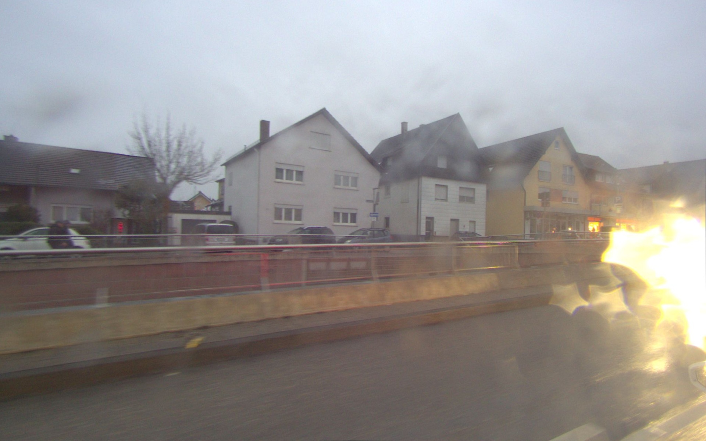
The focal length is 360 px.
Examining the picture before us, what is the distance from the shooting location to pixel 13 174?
2534 centimetres

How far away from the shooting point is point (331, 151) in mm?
27762

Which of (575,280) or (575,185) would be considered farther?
(575,185)

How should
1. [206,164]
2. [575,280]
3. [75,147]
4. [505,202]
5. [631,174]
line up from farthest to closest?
[505,202]
[75,147]
[631,174]
[206,164]
[575,280]

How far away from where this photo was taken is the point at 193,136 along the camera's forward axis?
1375cm

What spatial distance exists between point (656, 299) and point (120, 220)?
115 feet

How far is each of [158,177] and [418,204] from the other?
24255 mm

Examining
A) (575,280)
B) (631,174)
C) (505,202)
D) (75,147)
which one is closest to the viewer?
(575,280)

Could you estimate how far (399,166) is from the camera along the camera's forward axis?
36005mm

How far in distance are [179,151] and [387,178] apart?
88.1ft

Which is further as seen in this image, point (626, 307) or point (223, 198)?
point (223, 198)

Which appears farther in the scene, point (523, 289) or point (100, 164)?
point (100, 164)

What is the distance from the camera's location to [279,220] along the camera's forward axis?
1002 inches

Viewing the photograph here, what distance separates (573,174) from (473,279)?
42593 millimetres

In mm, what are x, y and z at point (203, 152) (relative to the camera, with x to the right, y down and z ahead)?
(-6294, -2810, 14982)

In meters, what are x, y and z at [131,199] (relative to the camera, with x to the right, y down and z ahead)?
(-16.61, -1.66, 26.85)

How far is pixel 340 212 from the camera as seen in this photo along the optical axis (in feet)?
93.4

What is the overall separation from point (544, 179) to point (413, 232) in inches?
680

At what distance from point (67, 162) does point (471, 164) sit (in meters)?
35.9

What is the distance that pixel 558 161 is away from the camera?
41.5 metres

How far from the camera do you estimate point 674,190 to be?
56.0 meters

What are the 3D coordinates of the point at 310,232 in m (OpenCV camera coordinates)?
(-2.04, 0.39, 16.31)

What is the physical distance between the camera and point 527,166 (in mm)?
38709
